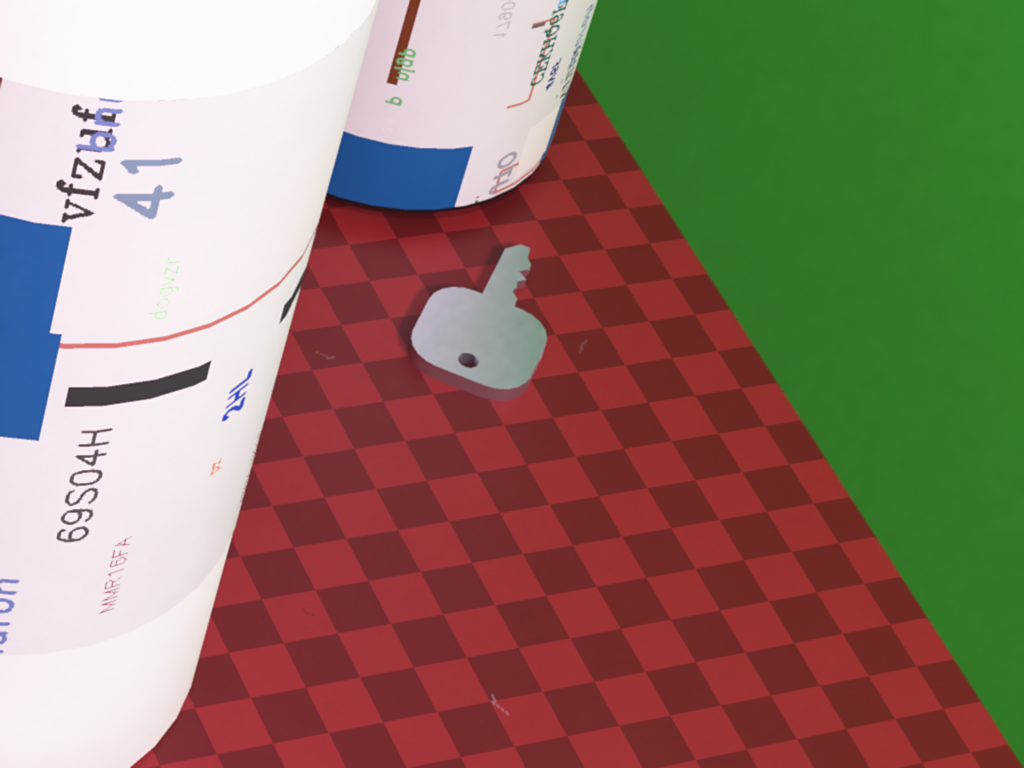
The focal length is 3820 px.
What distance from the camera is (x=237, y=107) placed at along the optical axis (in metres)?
0.53

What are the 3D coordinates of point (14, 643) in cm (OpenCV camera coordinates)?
(-7.7, 4.0, 59.5)

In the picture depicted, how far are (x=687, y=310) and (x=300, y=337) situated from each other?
0.08m

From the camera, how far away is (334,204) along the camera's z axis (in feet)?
2.47

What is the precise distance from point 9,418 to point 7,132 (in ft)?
0.18

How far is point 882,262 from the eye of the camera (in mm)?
979

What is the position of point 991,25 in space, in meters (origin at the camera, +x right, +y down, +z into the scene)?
(0.116, -0.086, 0.922)

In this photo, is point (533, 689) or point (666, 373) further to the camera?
point (666, 373)

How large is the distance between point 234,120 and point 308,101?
15 mm

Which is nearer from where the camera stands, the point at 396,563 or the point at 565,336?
the point at 396,563

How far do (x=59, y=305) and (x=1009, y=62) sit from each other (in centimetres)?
42.1

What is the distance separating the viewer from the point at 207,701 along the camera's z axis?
2.145ft

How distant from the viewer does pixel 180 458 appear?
1.905ft

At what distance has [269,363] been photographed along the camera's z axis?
589 mm

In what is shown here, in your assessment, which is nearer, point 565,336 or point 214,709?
point 214,709

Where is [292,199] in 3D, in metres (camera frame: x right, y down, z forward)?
(-0.032, -0.027, 0.556)

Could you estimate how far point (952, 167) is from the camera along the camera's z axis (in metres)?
0.94

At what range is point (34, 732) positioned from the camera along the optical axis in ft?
2.01

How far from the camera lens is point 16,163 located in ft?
1.73

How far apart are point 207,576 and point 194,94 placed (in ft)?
0.40
